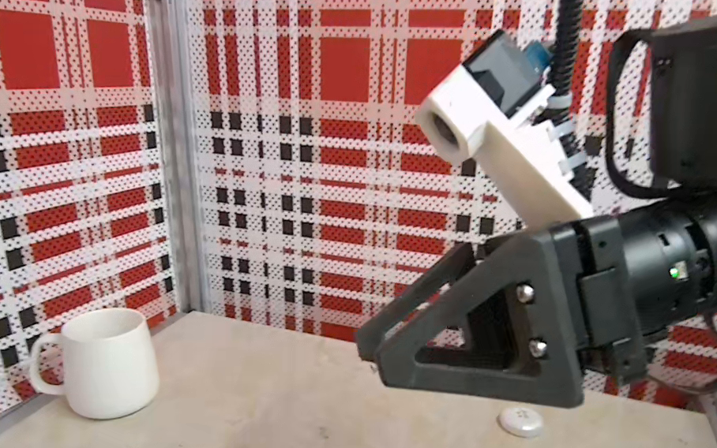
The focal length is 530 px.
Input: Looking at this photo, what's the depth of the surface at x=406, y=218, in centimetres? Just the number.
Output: 74.3
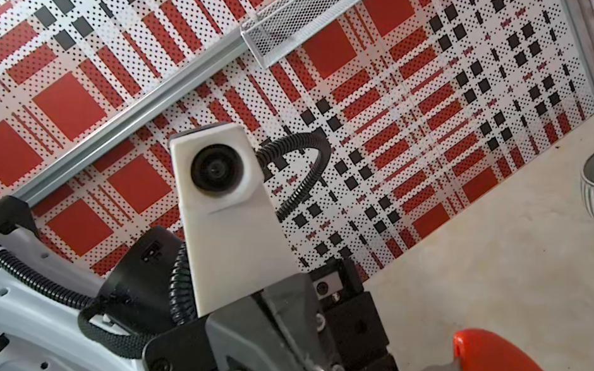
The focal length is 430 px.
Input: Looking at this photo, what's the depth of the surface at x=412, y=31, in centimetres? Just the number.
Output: 67.5
